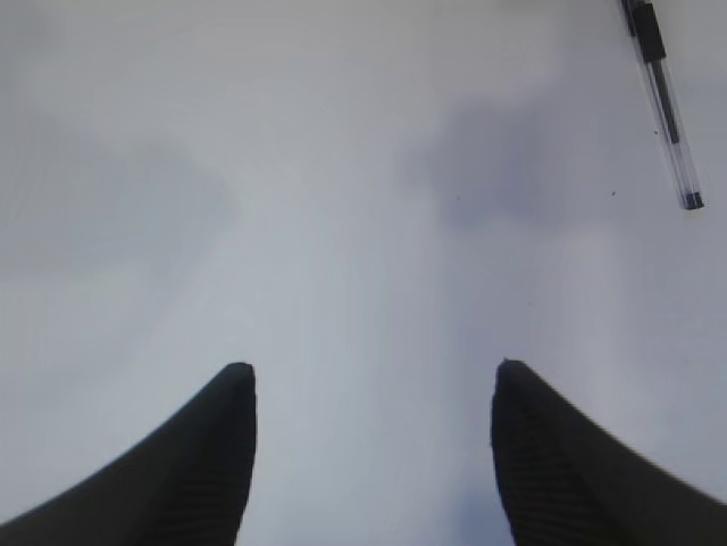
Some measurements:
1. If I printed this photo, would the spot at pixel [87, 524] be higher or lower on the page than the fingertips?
lower
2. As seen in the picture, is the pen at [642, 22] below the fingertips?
no
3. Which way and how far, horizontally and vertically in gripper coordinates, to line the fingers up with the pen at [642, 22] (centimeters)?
right 14.5, up 8.0
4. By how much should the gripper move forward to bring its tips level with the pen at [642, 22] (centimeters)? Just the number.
22.6
